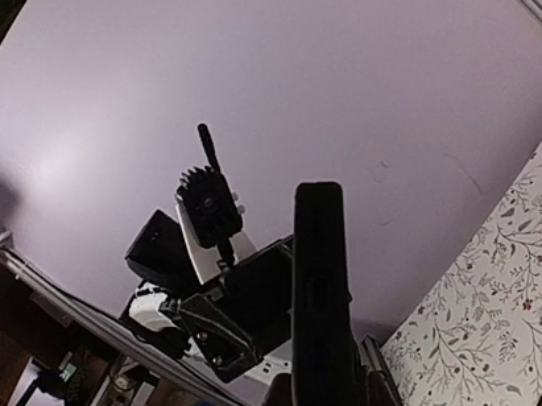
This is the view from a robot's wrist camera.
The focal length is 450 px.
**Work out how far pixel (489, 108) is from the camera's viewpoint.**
77.0 cm

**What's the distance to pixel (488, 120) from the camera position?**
77.6 cm

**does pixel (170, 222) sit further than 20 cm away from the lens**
yes

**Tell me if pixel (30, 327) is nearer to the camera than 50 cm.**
no

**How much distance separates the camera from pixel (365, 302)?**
86.4 cm

